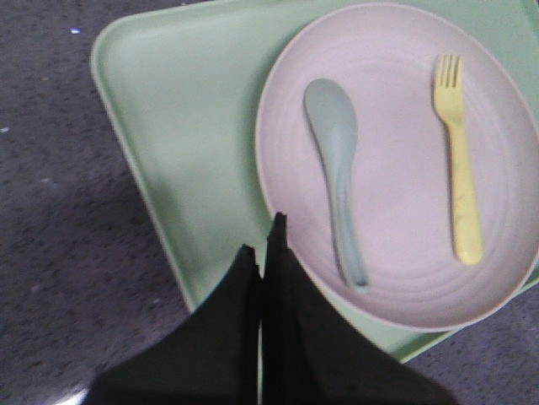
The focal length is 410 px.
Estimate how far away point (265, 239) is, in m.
0.262
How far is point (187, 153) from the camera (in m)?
0.255
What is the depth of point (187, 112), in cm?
25.9
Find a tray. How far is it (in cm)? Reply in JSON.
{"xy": [180, 72], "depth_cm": 26.3}
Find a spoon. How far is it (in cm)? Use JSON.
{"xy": [328, 105], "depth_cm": 27.5}
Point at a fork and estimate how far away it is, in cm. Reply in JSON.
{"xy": [466, 236], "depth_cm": 29.7}
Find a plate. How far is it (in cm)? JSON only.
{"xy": [379, 50], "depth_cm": 30.9}
